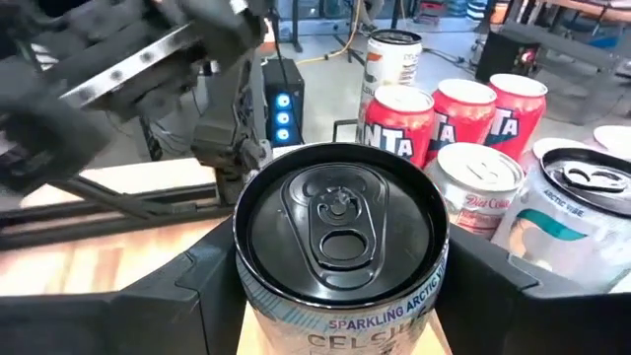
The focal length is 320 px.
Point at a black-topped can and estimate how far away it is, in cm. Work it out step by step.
Pixel: (342, 222)
Endpoints: (238, 248), (447, 248)
Apparent span = 447 - 238 = 209 px
Real span ≈ 4.9 cm
Distance from the camera = focal length · real span / apparent span = 320 · 4.9 / 209 = 7.5 cm
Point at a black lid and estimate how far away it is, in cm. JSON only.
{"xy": [588, 173], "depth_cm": 15.1}
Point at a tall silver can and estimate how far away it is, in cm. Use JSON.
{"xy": [564, 230], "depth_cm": 13.7}
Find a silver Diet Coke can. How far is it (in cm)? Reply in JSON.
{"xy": [476, 176], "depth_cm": 20.6}
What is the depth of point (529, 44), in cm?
287.7
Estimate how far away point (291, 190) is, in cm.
8.9
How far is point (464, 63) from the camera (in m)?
3.546
